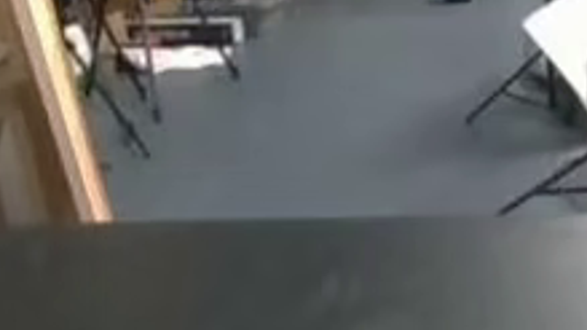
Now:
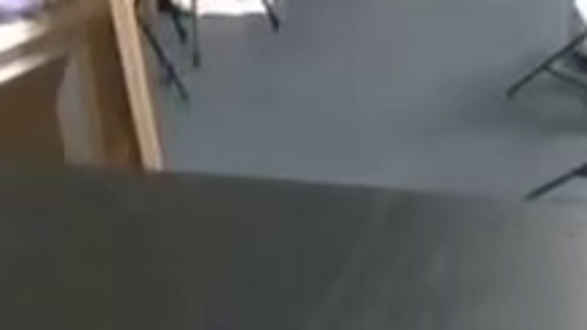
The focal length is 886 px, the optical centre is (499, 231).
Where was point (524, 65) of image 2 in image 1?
[482, 90]
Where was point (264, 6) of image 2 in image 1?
[221, 57]
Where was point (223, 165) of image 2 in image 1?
[189, 217]
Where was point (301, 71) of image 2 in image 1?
[262, 117]
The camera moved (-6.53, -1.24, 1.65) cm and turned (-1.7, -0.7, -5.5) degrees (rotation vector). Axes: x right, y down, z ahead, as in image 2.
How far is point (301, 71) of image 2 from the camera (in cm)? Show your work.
In image 1: (262, 117)
Lens distortion: small
Without the rotation = (262, 117) rotated by (1.7, 0.7, 5.5) degrees = (286, 69)
Disparity in x = 286 - 301 = -15 px
Pixels from centre = 286 - 499 = -213 px
Depth = (focal length * move right - pixels from centre * move ahead) / disparity = (886 * (-6.53) - (-213) * 1.65) / (-15) = (-5785.58 - (-351.45)) / (-15) = -5434.13 / (-15) = 362.3 cm
